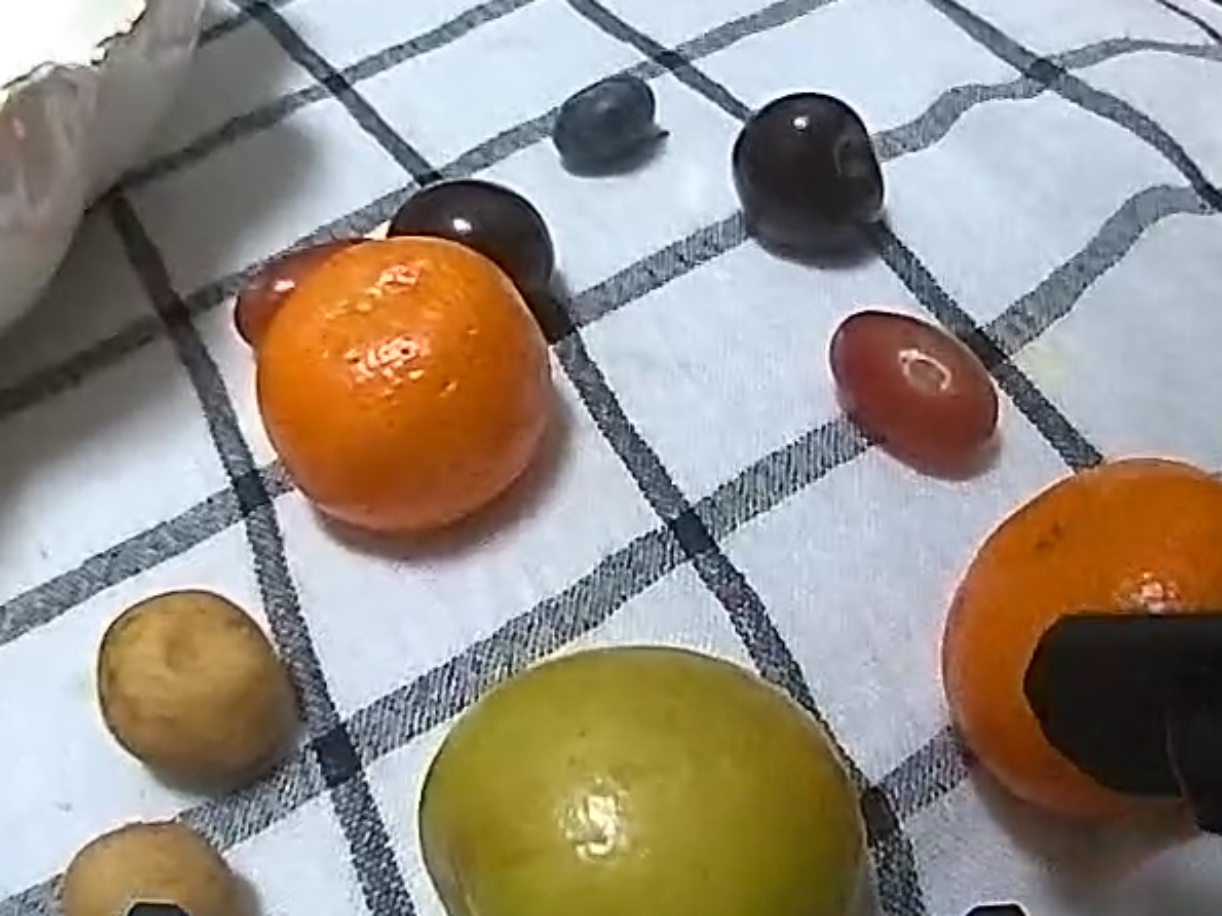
Input: What's the orange at pixel x=407, y=372's width? Report lengths in inches.
Output: 1.6
Input: Tell me the distance from the camera to the yellow-green fruit at pixel x=637, y=826. Report lengths in inches.
Output: 4.5
Input: What's the camera's distance to the orange at pixel x=407, y=372? Report lengths in inches.
Output: 6.7
Input: Distance from the orange at pixel x=407, y=372 to the yellow-green fruit at pixel x=637, y=826? Report lengths in inches.
Output: 3.2
